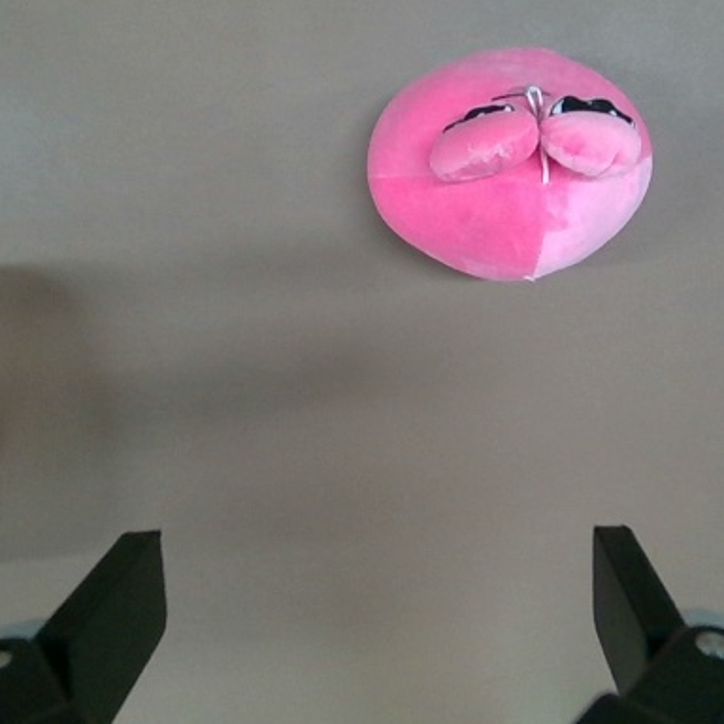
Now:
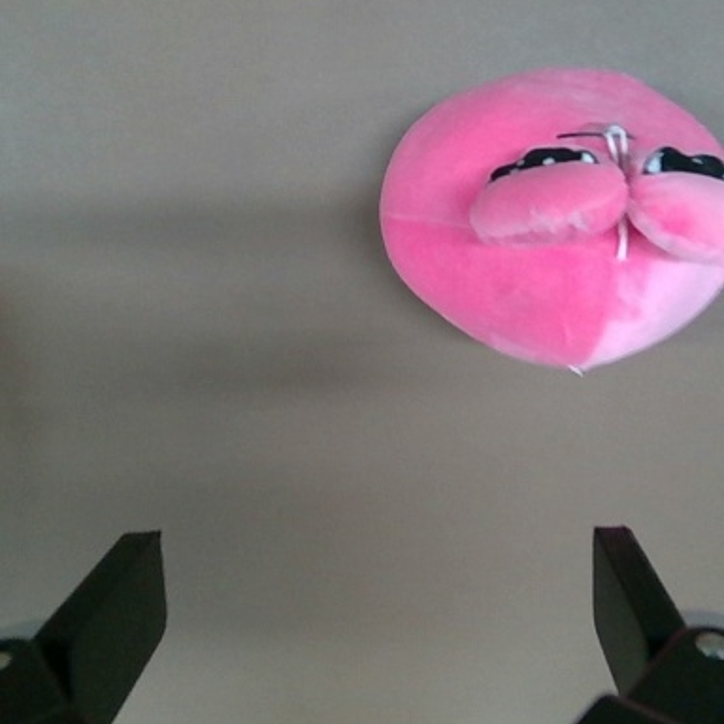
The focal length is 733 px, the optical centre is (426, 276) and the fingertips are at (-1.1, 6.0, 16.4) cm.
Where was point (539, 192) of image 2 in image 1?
[472, 134]
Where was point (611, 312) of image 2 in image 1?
[545, 224]
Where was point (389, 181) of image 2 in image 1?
[372, 151]
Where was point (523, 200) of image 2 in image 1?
[462, 142]
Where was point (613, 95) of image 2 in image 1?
[534, 65]
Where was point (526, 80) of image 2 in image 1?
[468, 61]
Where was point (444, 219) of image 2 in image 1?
[414, 172]
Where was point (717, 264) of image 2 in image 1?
[614, 177]
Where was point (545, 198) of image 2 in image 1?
[477, 138]
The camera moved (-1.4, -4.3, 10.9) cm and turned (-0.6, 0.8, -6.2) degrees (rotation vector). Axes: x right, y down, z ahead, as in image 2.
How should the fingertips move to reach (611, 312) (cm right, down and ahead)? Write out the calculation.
Same point in image 1: (545, 224)
Lens distortion: small
Corrected for the turn = (545, 224) rotated by (0.6, -0.8, 6.2) degrees = (540, 229)
Shift in y = 229 - 312 = -83 px
Pixels from centre = 229 - 276 = -47 px
Depth = (focal length * move down - pixels from centre * move ahead) / shift = (733 * (-4.3) - (-47) * 10.9) / (-83) = (-3151.9 - (-512.3)) / (-83) = -2639.6 / (-83) = 31.8 cm
Right of the camera = (x - centre x) * depth / focal length = (611 - 426) * 31.8 / 733 = 8.0 cm
Down from the camera = (y - centre y) * depth / focal length = (312 - 276) * 31.8 / 733 = 1.6 cm
Offset = (right, down, depth) - fingertips = (8.0, 1.6, 31.8) - (-1.1, 6.0, 16.4) = (9.1, -4.4, 15.4) cm
If I closed now, would that point be between the fingertips? no
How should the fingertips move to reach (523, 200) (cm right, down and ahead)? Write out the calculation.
Same point in image 1: (462, 142)
Lens distortion: small
Corrected for the turn = (462, 142) rotated by (0.6, -0.8, 6.2) degrees = (467, 138)
Shift in y = 138 - 200 = -62 px
Pixels from centre = 138 - 276 = -138 px
Depth = (focal length * move down - pixels from centre * move ahead) / shift = (733 * (-4.3) - (-138) * 10.9) / (-62) = (-3151.9 - (-1504.2)) / (-62) = -1647.7 / (-62) = 26.6 cm
Right of the camera = (x - centre x) * depth / focal length = (523 - 426) * 26.6 / 733 = 3.5 cm
Down from the camera = (y - centre y) * depth / focal length = (200 - 276) * 26.6 / 733 = -2.8 cm
Offset = (right, down, depth) - fingertips = (3.5, -2.8, 26.6) - (-1.1, 6.0, 16.4) = (4.6, -8.8, 10.2) cm
If I closed now, would that point be between the fingertips? no
